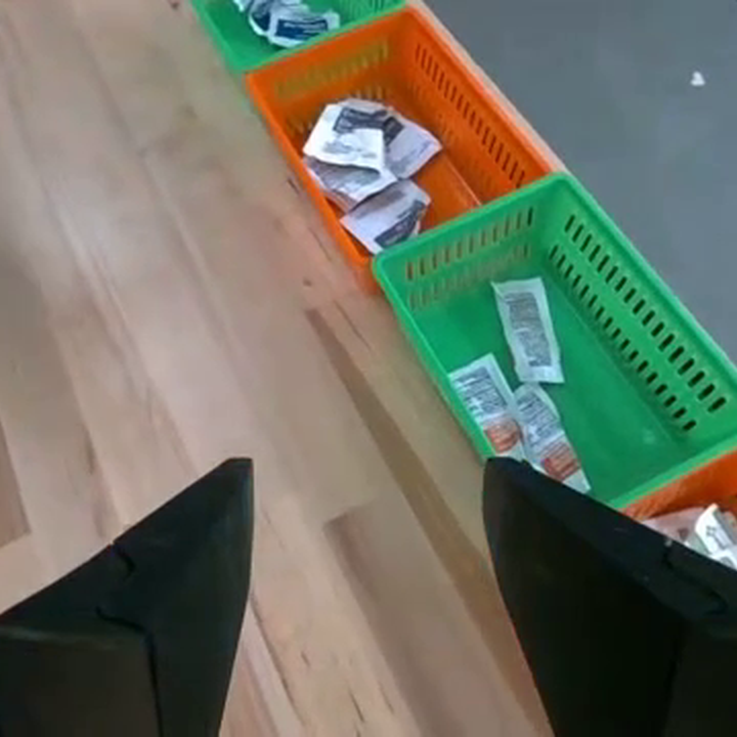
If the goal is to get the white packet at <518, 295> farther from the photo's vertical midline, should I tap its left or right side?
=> Left.
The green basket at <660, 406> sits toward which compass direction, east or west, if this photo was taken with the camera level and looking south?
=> West.
